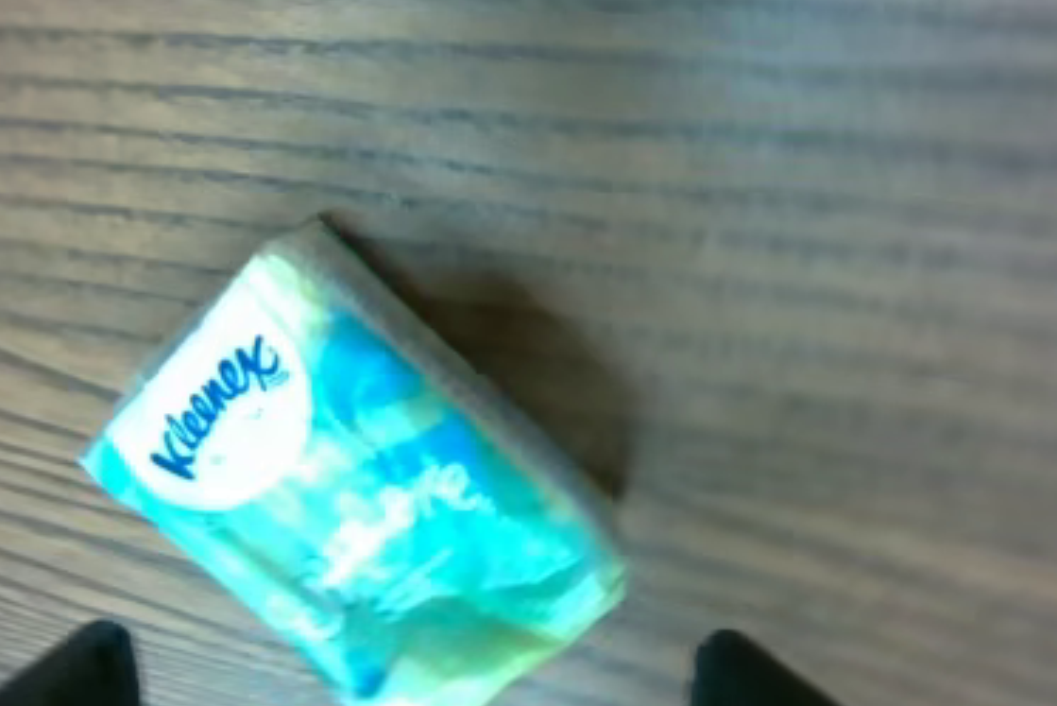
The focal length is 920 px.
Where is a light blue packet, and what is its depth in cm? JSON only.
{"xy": [313, 449], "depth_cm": 13.4}
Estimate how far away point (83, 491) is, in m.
0.177
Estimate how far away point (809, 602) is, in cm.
15.9
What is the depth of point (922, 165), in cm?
13.8
